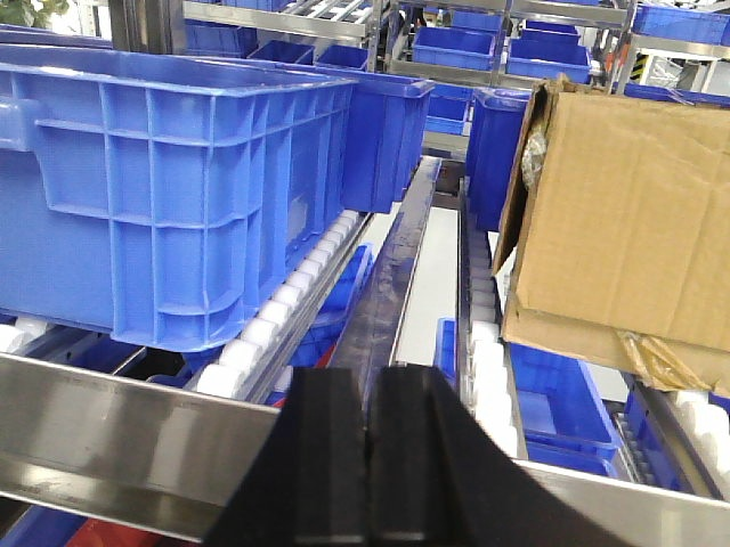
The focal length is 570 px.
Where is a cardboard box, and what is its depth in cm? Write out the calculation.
Location: (627, 215)
Edges: (604, 365), (651, 101)
Span in the image = sqrt((651 - 604)**2 + (365 - 101)**2) = 268 px
Real span ~ 19.4 cm
Distance = focal length * real span / span in the image = 570 * 19.4 / 268 = 41.3 cm
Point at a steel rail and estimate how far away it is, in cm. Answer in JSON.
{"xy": [104, 438], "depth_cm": 31.2}
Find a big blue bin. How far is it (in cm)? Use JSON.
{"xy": [171, 182], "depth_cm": 33.4}
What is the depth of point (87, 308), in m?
0.376
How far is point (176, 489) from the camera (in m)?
0.310
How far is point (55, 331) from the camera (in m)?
0.408
